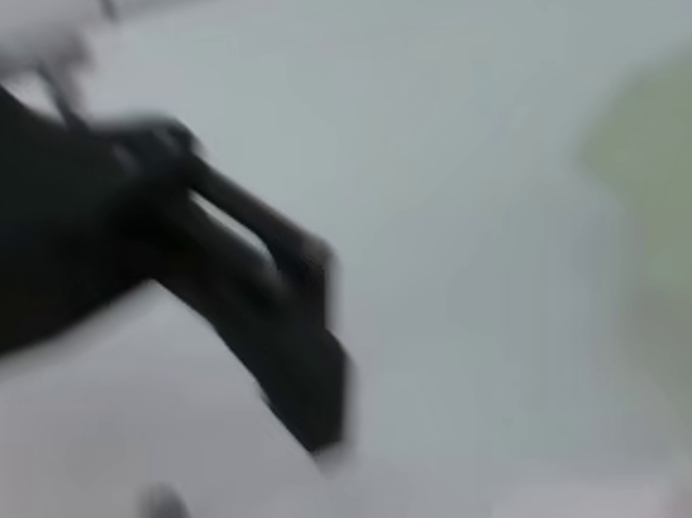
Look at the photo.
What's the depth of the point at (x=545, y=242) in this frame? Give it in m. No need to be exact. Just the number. 0.48
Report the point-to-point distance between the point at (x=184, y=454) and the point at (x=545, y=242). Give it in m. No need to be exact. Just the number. 0.14
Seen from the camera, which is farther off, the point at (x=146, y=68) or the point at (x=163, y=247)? point at (x=146, y=68)
